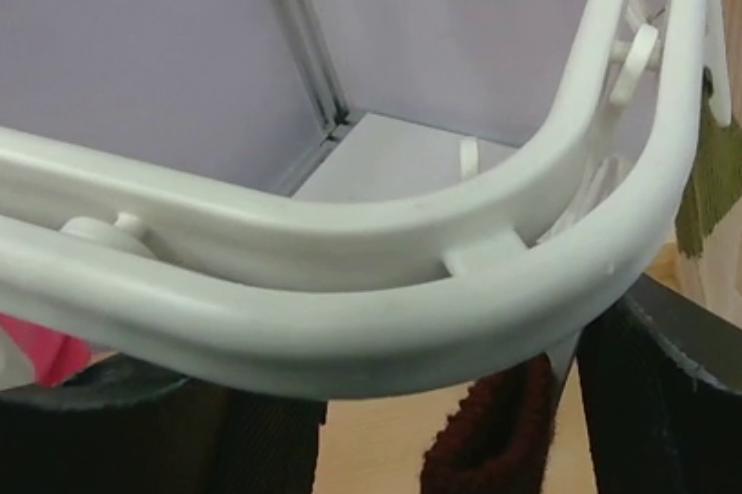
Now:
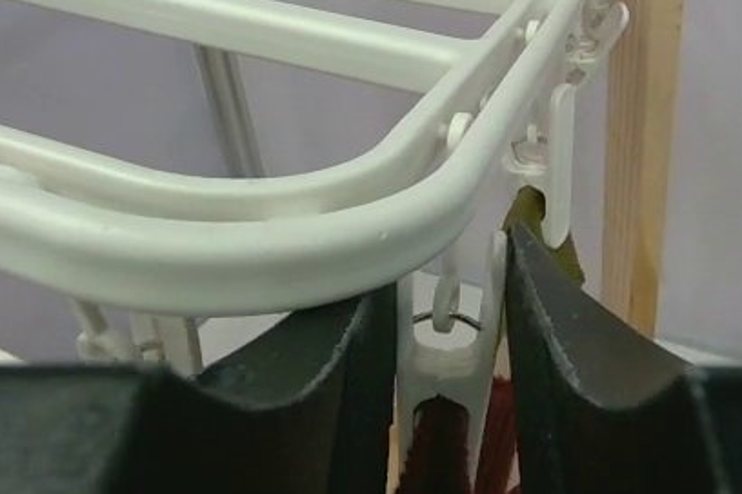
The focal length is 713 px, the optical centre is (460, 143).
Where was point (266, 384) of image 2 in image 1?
on the gripper
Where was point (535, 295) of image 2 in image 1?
on the gripper
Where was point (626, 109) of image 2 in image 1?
out of view
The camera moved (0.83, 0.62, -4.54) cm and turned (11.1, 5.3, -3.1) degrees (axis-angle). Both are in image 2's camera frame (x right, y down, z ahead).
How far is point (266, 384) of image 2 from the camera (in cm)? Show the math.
In image 1: it moves with the camera, so can't triangulate
Depth by eye ≈ 7.2 cm
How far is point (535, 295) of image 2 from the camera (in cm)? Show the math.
In image 1: it moves with the camera, so can't triangulate
Depth by eye ≈ 10.3 cm
